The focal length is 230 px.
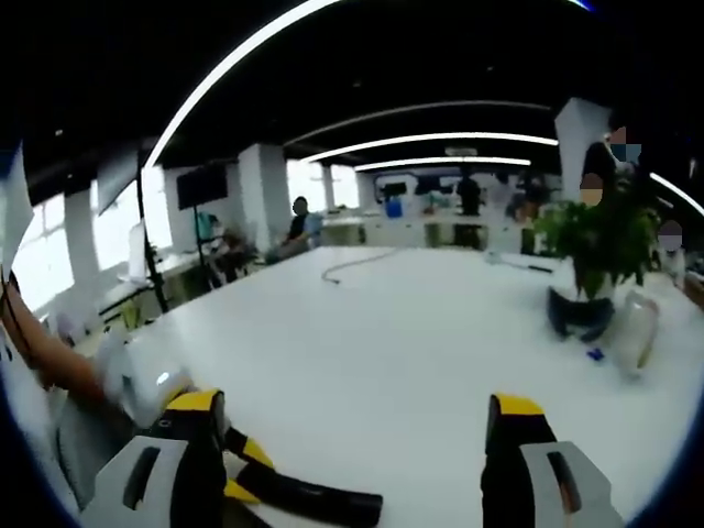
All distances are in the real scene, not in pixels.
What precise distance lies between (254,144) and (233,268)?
8.441ft

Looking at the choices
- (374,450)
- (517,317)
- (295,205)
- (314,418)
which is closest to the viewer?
(374,450)

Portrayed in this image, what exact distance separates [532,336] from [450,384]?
0.226m

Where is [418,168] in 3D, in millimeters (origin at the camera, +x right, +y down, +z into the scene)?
(1356, -2459, 4366)

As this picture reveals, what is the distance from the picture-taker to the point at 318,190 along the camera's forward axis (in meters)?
4.854

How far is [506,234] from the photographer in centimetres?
206.7

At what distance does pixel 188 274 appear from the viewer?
189.4 cm

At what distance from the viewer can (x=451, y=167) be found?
12.780ft

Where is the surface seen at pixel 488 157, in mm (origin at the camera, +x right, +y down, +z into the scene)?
(2540, -2405, 3387)

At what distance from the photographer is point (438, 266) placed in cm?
82.9

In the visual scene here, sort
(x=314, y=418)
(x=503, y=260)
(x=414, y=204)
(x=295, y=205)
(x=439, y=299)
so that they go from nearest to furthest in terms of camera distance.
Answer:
(x=314, y=418), (x=439, y=299), (x=503, y=260), (x=295, y=205), (x=414, y=204)

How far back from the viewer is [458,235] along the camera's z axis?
2.873 meters

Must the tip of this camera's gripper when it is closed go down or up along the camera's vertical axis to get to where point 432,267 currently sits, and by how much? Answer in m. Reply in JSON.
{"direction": "up", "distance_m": 0.119}

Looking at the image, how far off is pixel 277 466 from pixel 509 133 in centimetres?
489.1

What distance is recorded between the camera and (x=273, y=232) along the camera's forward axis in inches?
148.49

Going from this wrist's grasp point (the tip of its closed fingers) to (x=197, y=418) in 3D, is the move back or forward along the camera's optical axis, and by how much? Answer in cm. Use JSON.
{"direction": "back", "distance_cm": 6.1}

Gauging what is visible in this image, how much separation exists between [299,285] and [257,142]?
387.4 centimetres

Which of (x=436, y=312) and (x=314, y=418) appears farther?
(x=436, y=312)

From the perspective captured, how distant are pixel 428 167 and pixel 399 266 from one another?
429.7 centimetres

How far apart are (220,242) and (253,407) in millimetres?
2320

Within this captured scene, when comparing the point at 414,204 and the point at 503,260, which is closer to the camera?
the point at 503,260

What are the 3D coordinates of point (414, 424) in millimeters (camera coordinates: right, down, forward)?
(73, 171, 243)

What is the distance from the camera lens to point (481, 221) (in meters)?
2.312

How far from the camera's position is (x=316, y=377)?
34.5 centimetres

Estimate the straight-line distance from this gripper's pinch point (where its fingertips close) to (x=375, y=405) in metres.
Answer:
0.188

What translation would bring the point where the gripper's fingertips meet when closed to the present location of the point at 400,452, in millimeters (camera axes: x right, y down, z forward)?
(40, 131, 79)

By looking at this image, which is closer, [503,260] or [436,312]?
[436,312]
